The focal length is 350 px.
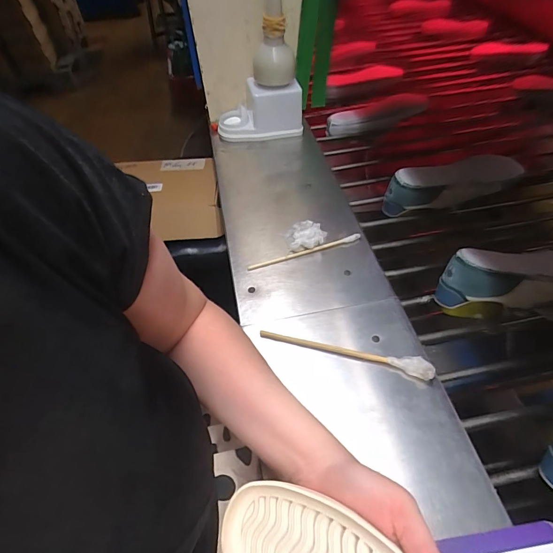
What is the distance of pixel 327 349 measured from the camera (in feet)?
1.56

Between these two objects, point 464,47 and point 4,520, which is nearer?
point 4,520

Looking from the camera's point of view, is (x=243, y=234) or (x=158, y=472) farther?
(x=243, y=234)

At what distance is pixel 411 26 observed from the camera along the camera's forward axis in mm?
1358

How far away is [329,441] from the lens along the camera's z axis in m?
0.30

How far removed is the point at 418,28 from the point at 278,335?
4.694ft

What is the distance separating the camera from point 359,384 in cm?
45.0

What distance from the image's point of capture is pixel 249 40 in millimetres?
678

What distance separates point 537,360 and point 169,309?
1.675ft

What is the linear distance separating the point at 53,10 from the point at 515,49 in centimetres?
233.0

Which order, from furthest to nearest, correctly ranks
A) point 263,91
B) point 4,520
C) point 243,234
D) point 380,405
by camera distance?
1. point 263,91
2. point 243,234
3. point 380,405
4. point 4,520

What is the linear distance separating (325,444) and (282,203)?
1.566 ft

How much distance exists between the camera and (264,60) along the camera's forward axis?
689 millimetres

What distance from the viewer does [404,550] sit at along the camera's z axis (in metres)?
0.23

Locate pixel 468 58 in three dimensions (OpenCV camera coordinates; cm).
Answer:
(63.6, -72.3, 117.2)

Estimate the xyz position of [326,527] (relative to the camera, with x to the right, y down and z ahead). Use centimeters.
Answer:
(3.6, 18.2, 25.6)

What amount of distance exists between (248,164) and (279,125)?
10.9cm

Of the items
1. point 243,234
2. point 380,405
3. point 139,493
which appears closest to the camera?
point 139,493

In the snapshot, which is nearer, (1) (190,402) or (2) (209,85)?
(1) (190,402)

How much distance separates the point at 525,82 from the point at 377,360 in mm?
1010

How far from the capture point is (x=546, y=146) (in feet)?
2.83

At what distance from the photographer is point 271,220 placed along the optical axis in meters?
0.65

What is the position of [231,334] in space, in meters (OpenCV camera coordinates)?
(-0.047, 0.061, 0.370)
